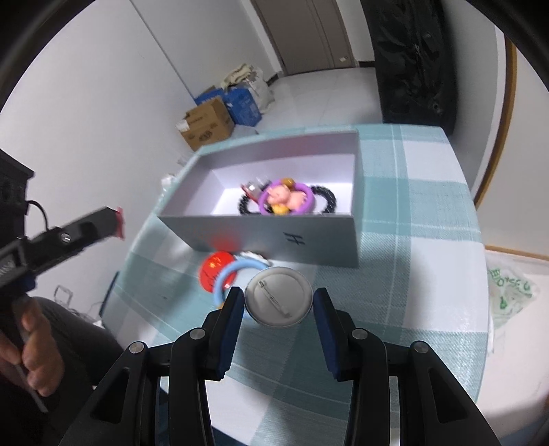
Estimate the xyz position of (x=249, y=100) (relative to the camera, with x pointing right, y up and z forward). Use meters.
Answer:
(-0.199, 0.920, 1.189)

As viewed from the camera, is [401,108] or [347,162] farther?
[401,108]

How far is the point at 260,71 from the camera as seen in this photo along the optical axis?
122.6 centimetres

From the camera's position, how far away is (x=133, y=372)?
49 mm

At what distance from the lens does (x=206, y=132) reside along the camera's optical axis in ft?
3.345

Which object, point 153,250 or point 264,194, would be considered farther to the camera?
point 153,250

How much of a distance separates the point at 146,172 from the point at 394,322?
3.994ft

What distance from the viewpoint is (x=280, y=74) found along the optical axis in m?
1.962

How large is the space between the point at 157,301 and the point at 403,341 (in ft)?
0.794

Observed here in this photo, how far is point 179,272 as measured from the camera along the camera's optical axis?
0.719 feet

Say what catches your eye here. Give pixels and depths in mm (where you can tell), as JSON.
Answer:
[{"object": "light blue ring bracelet", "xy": [236, 266]}, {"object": "round pin badge", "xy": [279, 296], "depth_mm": 125}]

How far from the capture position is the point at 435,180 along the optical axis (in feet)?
0.548

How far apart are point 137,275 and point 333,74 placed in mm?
2286

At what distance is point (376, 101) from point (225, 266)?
1.456 meters

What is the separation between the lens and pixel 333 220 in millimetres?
115

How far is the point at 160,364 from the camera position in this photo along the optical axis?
62 mm

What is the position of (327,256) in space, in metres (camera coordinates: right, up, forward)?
(0.035, -0.013, 0.151)

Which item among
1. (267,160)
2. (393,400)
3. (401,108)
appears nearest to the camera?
(393,400)
